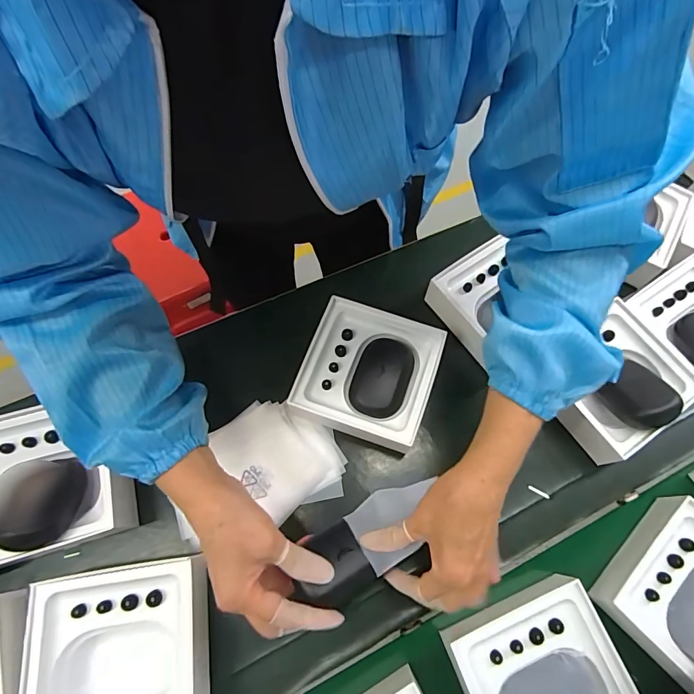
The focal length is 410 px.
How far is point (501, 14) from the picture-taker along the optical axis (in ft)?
0.534

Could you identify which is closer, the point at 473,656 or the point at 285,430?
the point at 473,656

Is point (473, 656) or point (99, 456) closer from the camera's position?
point (99, 456)

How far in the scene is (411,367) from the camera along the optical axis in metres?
0.443

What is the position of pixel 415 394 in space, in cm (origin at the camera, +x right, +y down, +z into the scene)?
(7.3, 5.2, 42.6)

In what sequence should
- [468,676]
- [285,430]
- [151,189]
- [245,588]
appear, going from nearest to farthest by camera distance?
[151,189]
[245,588]
[468,676]
[285,430]

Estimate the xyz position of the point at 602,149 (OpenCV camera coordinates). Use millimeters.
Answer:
(146, -111, 234)

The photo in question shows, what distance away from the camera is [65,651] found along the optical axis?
0.339m

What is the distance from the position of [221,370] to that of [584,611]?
498mm

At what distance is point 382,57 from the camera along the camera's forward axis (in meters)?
0.201

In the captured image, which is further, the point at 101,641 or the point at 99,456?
the point at 101,641

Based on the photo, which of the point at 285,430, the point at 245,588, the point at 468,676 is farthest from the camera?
the point at 285,430

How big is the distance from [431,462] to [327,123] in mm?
380

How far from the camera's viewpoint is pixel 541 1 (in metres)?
0.164

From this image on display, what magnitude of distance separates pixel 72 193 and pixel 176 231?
0.337 m

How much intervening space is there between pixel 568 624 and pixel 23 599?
47.8cm

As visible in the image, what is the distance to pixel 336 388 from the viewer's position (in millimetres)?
435

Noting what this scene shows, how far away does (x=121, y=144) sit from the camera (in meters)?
0.229

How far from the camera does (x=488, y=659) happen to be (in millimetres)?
340

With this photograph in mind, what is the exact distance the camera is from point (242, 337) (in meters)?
0.606

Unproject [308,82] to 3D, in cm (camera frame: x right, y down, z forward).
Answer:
(-1.8, -12.8, 21.1)

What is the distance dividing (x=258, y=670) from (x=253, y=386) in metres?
0.335

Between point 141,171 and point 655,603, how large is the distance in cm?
53.8
